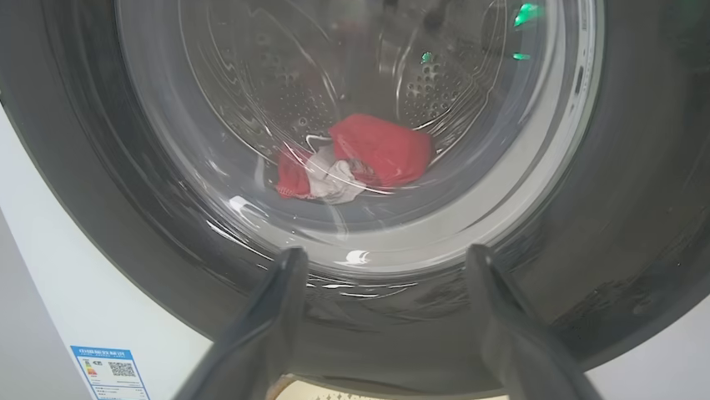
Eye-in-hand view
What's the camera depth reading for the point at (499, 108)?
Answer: 0.315 m
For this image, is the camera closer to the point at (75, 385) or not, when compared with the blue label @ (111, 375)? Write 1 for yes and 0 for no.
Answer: 0
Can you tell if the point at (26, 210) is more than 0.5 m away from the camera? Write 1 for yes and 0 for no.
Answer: 0
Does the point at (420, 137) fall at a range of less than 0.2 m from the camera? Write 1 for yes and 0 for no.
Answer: 0
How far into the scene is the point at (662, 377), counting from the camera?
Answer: 0.583 m
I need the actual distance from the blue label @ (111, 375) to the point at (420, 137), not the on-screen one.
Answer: 0.448 m
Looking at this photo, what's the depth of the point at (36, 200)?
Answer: 0.347 m
